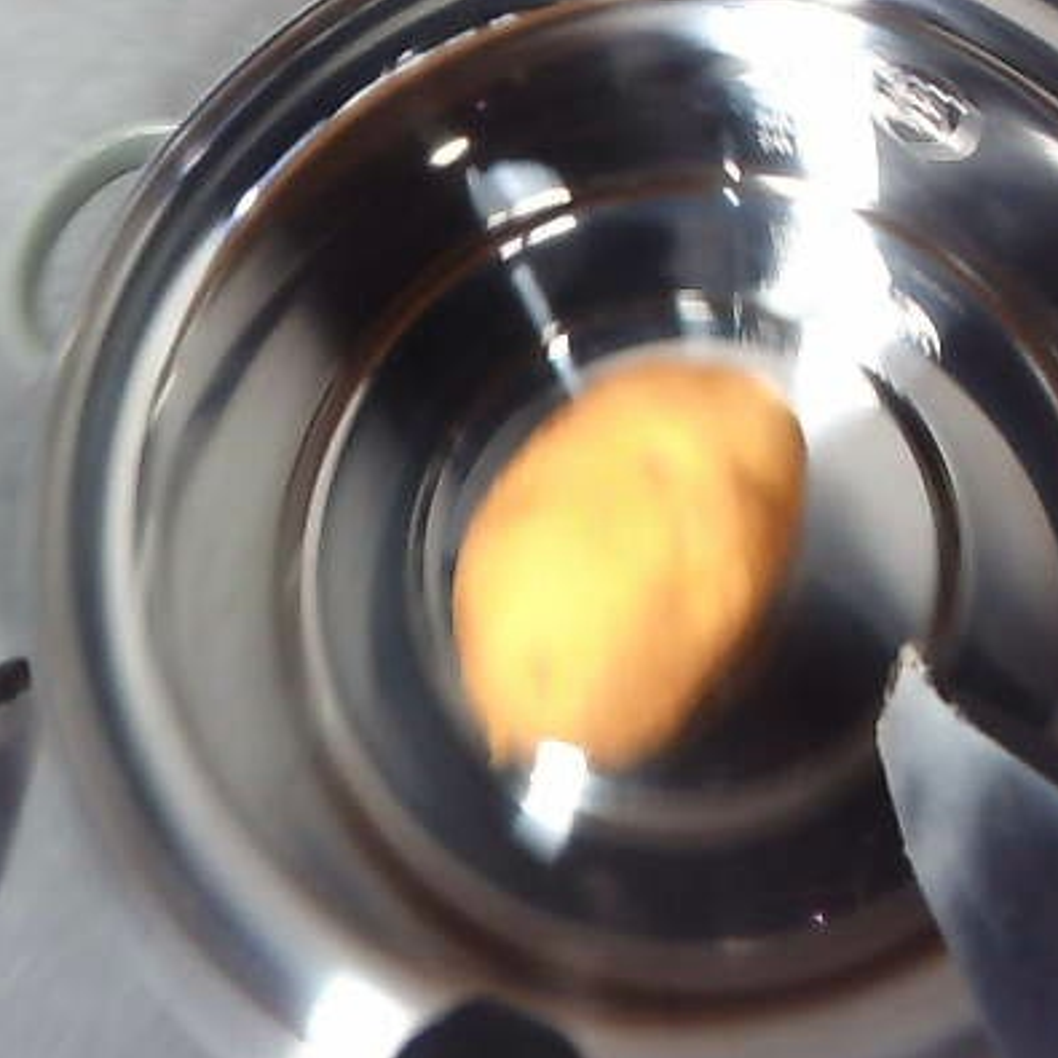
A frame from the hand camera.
how wide the potato is? Tell me briefly. Answer: Looks like 6.1 cm.
Quick question, how long is the potato? Tell me briefly. Answer: It measures roughly 9.7 cm.
What depth would a depth sensor at the camera report for the potato? Tell me briefly. Answer: Roughly 23.4 cm from the viewpoint.
